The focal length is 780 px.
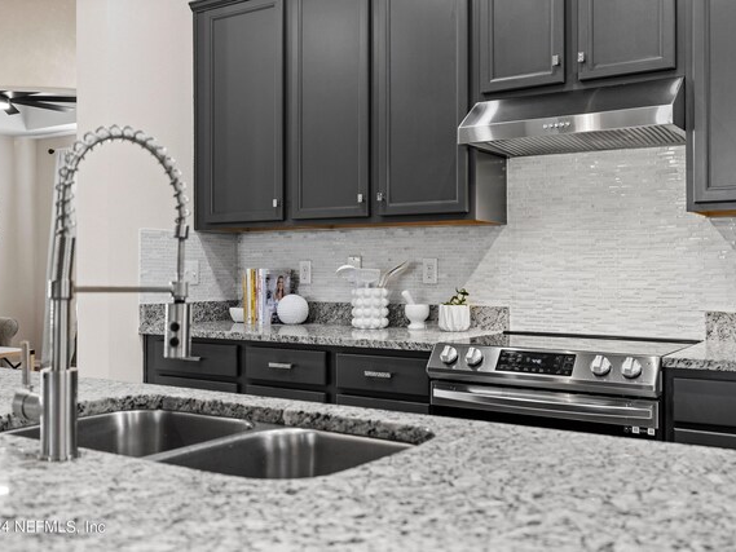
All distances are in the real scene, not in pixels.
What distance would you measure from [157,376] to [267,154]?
1.22m

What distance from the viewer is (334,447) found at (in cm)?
147

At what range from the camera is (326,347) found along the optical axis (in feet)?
10.7

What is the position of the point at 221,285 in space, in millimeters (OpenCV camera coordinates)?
(-804, 50, 4325)

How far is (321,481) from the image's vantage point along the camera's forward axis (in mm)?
1010

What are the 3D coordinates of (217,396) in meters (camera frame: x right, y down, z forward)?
(-0.34, 0.27, 1.76)

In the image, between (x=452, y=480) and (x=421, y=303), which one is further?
(x=421, y=303)

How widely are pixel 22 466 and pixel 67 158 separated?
44 cm

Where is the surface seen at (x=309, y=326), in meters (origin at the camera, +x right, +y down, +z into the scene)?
(-0.29, 0.25, 3.87)

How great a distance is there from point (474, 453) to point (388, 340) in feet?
6.24

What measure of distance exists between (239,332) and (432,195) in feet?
3.43

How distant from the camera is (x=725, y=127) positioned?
2684mm

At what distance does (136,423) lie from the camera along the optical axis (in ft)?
5.72

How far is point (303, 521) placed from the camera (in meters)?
0.85

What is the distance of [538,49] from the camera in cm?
306

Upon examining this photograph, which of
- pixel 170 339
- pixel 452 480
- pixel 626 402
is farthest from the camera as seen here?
pixel 626 402

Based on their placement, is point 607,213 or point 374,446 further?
point 607,213

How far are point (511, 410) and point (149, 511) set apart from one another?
198 centimetres

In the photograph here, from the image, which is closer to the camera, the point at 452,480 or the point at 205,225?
the point at 452,480

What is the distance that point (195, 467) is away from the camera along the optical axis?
52.7 inches

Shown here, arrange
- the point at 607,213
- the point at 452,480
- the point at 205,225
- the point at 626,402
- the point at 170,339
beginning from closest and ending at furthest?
the point at 452,480 < the point at 170,339 < the point at 626,402 < the point at 607,213 < the point at 205,225

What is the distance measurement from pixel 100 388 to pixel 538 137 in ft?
6.24

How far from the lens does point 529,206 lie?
3.47 meters
